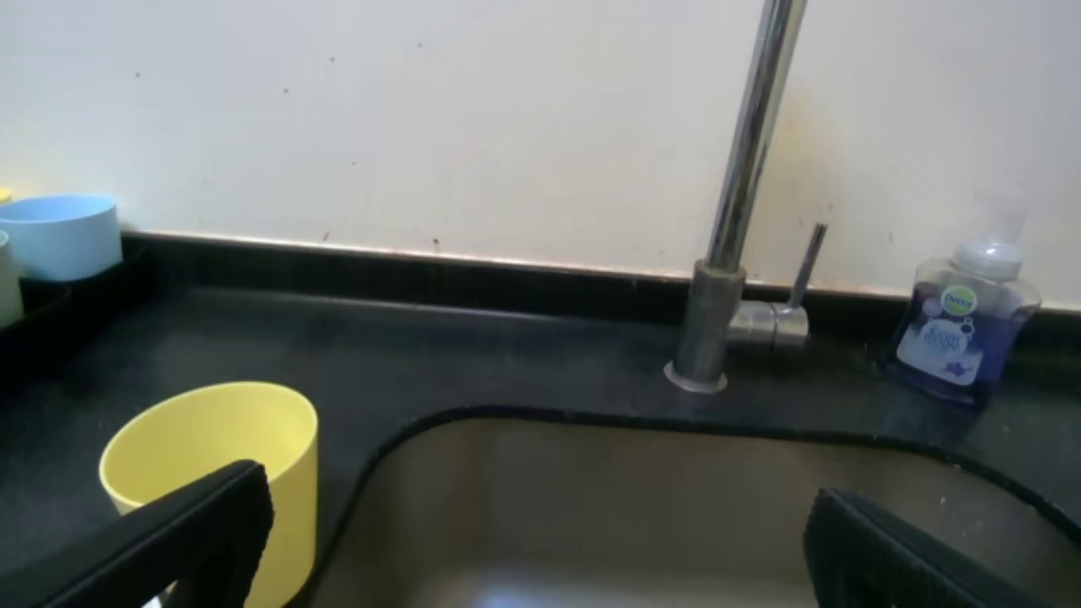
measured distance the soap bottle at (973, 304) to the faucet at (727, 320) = 182 mm
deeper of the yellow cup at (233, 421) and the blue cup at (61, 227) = the blue cup
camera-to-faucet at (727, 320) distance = 384 mm
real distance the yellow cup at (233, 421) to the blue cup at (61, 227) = 261 mm
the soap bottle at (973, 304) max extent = 118 mm
